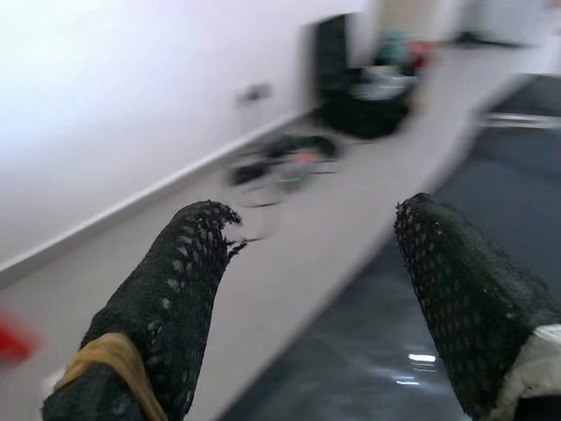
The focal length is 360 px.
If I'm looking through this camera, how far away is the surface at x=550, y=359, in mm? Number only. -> 77
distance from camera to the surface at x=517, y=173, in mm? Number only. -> 925
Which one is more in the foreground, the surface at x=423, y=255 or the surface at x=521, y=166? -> surface at x=423, y=255
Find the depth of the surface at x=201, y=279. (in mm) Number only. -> 76
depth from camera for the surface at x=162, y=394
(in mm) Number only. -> 62
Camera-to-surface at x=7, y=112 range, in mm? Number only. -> 845
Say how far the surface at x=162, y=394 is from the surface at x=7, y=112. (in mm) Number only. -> 1042
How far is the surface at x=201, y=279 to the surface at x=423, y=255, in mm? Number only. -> 50
